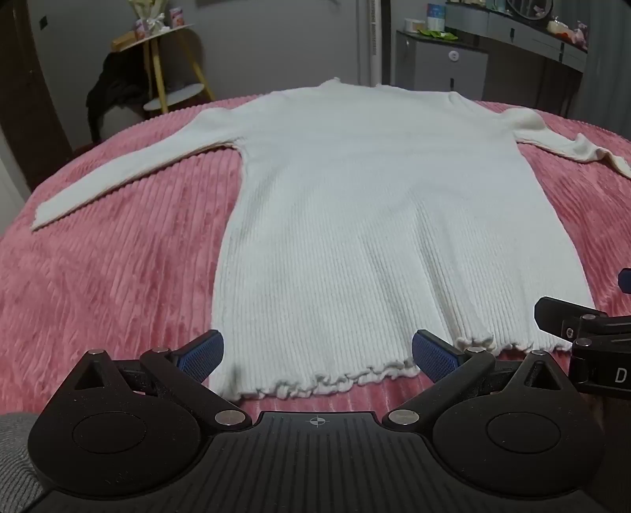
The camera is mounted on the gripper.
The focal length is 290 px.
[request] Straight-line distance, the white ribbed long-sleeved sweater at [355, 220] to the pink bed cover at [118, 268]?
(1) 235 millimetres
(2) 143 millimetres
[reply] 1
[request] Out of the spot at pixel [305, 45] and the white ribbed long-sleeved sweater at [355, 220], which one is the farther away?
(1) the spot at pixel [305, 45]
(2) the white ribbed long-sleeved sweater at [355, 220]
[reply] 1
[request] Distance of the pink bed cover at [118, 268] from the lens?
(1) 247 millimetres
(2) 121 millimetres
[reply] 1
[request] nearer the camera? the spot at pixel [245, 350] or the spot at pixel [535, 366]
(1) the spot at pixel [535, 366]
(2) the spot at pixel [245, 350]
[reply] 1
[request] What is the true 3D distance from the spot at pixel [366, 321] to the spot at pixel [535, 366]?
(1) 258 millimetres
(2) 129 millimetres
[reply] 2
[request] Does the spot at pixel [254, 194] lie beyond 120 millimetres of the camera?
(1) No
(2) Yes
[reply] 2
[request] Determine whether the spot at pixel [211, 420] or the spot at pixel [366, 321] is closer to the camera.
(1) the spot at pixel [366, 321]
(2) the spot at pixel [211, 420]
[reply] 2
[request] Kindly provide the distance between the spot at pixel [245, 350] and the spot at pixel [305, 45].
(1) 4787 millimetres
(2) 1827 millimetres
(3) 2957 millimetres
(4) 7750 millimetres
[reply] 2
